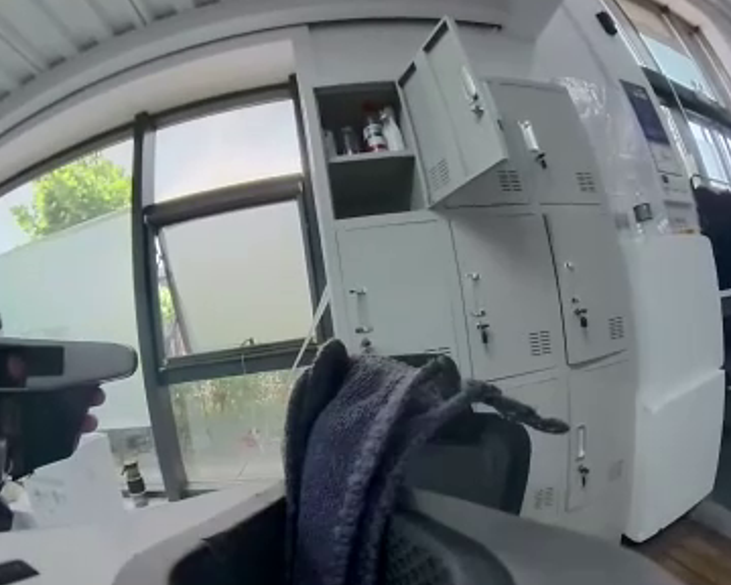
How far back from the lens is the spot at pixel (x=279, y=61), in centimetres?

147.4

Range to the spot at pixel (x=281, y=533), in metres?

0.076

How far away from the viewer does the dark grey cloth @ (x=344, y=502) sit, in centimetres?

7.2

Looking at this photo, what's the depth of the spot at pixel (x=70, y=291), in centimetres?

133.0

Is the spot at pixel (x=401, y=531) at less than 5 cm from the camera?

no

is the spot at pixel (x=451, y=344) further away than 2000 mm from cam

no

